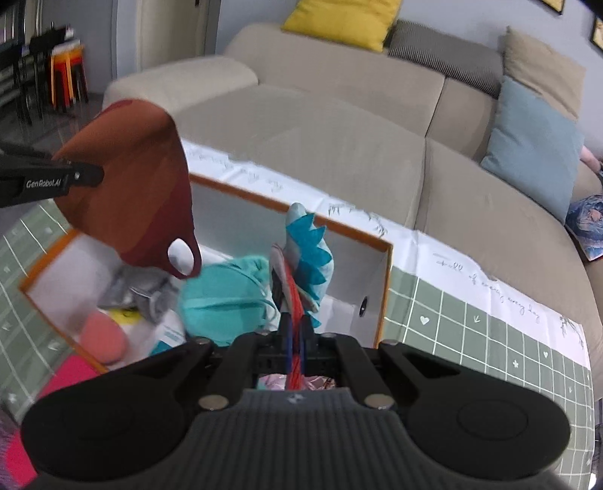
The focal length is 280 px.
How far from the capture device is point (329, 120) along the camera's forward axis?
0.750 meters

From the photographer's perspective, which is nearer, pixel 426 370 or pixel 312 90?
pixel 426 370

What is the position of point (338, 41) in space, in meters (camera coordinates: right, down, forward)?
(0.158, -0.831, 0.868)

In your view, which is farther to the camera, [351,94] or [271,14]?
[271,14]

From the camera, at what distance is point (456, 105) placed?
2.683ft

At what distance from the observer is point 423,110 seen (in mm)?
873

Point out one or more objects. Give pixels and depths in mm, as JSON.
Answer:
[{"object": "teal pouch", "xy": [222, 294], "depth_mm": 264}, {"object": "orange-rimmed box", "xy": [383, 286], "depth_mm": 226}, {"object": "grey cloth", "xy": [147, 290], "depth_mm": 267}, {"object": "dinosaur plush", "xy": [307, 260], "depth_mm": 158}, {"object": "mask", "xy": [132, 181], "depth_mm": 199}]

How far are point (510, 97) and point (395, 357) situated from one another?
3.631 ft

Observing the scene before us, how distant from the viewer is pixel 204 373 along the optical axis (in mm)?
82

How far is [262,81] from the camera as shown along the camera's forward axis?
1.026 metres

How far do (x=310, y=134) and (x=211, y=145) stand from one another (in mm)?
245

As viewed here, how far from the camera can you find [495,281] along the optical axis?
0.423 metres

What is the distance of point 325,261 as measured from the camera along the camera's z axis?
0.156m

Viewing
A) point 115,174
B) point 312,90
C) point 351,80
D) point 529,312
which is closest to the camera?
point 115,174

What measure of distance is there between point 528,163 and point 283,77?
98.3cm

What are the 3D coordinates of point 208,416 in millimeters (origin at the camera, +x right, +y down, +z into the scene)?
(-20, 37, 54)

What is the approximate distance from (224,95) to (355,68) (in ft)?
1.650

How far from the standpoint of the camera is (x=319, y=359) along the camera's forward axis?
0.317 feet
